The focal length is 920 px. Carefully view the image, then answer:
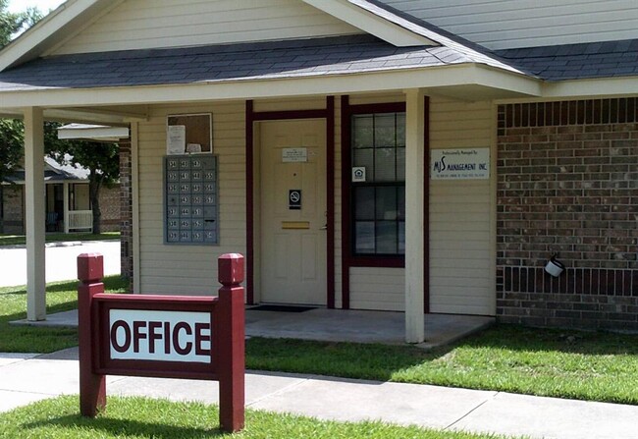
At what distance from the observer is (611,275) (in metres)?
10.2

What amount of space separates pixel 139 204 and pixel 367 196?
350 centimetres

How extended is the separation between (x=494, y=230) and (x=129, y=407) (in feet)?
17.7

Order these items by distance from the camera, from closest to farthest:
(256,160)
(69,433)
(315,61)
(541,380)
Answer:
(69,433), (541,380), (315,61), (256,160)

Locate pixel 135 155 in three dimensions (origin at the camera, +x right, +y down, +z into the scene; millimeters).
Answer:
(-2603, -907, 13055)

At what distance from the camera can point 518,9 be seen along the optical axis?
11.1 meters

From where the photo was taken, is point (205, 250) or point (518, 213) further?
point (205, 250)

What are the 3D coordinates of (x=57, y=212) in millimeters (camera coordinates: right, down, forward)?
(-13045, -343, 45781)

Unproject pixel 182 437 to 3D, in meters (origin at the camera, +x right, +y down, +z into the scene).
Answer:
(-0.92, 1.46, 6.14)

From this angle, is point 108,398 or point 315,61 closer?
point 108,398

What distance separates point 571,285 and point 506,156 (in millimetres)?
1649

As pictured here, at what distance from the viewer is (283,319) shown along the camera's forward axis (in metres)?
11.1

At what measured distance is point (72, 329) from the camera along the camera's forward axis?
1073cm

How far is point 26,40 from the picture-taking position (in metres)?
11.6

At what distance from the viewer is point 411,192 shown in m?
9.16

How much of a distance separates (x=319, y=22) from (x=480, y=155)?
8.11 feet

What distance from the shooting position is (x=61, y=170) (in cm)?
4344

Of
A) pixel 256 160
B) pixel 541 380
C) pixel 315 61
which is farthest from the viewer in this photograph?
pixel 256 160

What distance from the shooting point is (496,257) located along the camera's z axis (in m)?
10.8

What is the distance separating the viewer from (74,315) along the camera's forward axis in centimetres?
1195

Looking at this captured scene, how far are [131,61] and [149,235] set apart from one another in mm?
2772

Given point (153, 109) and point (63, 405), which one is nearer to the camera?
point (63, 405)

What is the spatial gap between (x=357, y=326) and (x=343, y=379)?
2.49 metres
